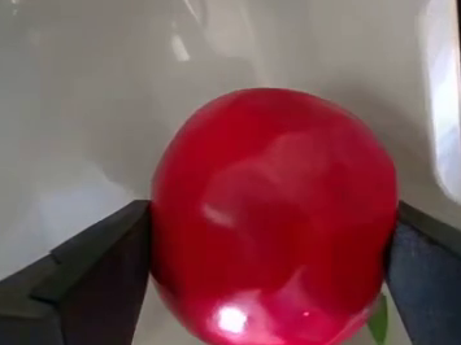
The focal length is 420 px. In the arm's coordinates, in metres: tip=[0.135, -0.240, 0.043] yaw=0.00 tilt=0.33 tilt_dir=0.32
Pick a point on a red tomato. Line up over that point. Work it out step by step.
Red tomato: at (274, 223)
Where the gripper would land: (268, 221)
Error right in the image: about -0.007 m
Error up in the image: about 0.009 m
Image right, in the arm's axes = (cos(yaw), sin(yaw)) = (cos(0.00), sin(0.00)) = (1.000, 0.000)
Image up, in the arm's axes = (-sin(yaw), cos(yaw)) = (0.000, 1.000)
Move = error right * image right + error up * image up = -0.007 * (1.000, 0.000) + 0.009 * (0.000, 1.000) = (-0.007, 0.009) m
Target = tip + move = (0.135, -0.240) + (-0.007, 0.009) = (0.128, -0.231) m
Distance to move = sqrt((-0.007)^2 + 0.009^2) = 0.011 m
Lined up before the move (within 0.02 m)? 0.011 < 0.02, so yes
